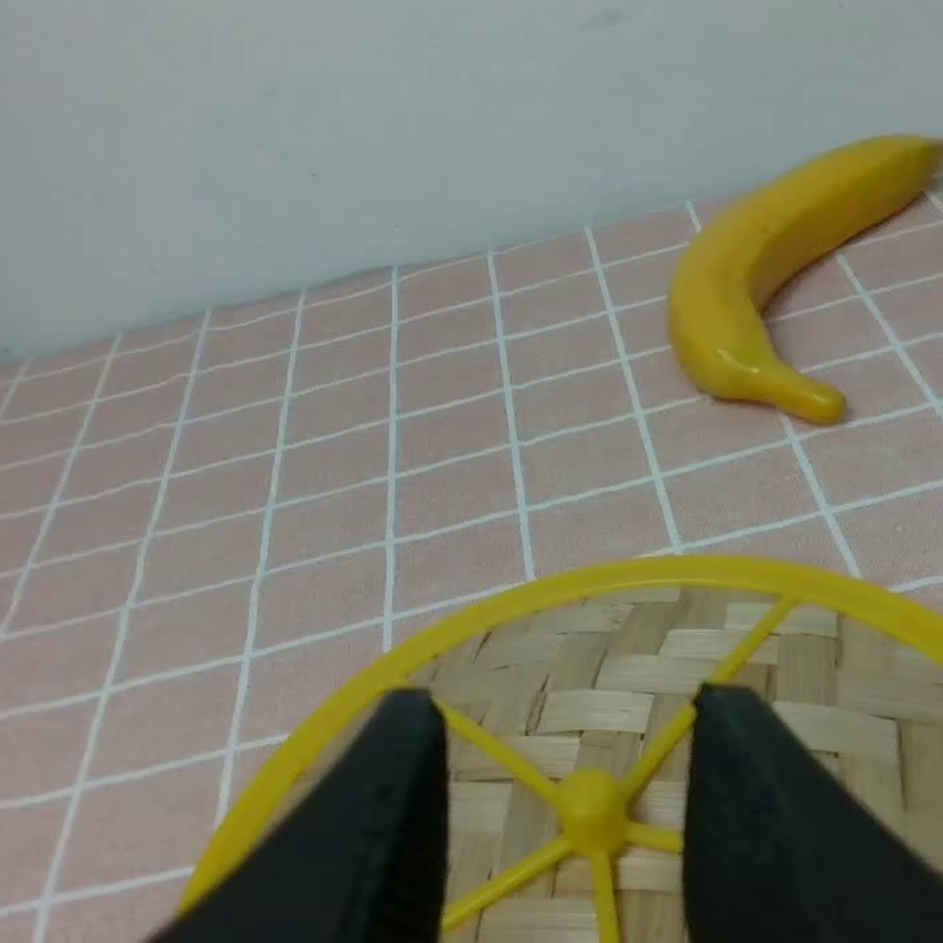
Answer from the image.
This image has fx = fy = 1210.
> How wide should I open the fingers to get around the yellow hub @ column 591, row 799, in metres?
roughly 0.014 m
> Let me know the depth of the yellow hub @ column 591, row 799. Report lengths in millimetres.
I'd estimate 256 mm.
